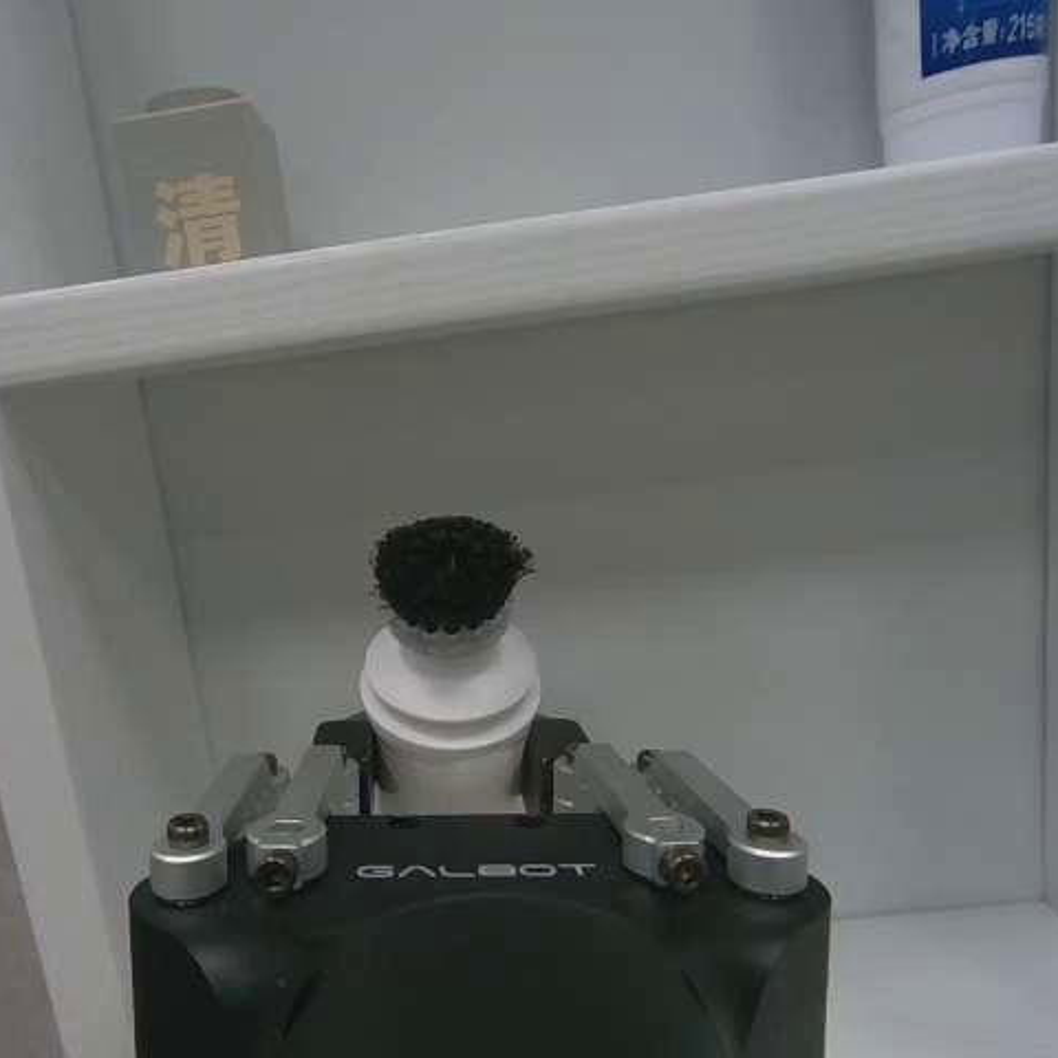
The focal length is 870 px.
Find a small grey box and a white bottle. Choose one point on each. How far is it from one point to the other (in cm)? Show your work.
Small grey box: pixel (201, 166), depth ≈ 19.5 cm
White bottle: pixel (964, 65), depth ≈ 19.2 cm
Offset across the image ≈ 17.3 cm
Depth offset = 19.5 − 19.2 = 0.3 cm
Distance = √(offset across the image² + depth offset²) = √(17.3² + 0.3²) = 17.3 cm
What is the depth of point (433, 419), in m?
0.257
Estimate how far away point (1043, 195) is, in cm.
15.5
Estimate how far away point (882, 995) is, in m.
0.250
